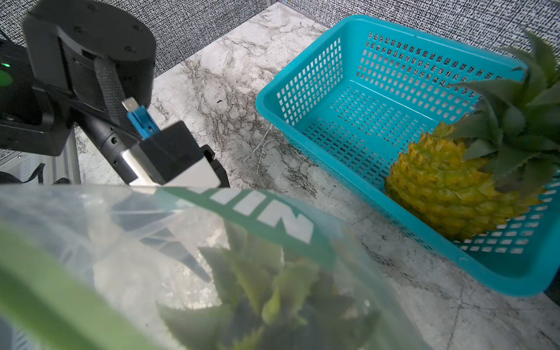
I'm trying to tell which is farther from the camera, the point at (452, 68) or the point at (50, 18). Between the point at (452, 68) and the point at (50, 18), the one lying at greater depth is the point at (452, 68).
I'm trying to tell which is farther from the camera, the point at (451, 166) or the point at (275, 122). Between the point at (451, 166) and the point at (275, 122), the one lying at greater depth is the point at (275, 122).
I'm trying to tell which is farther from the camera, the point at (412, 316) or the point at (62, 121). Between the point at (412, 316) and the point at (62, 121), the one lying at greater depth is the point at (412, 316).
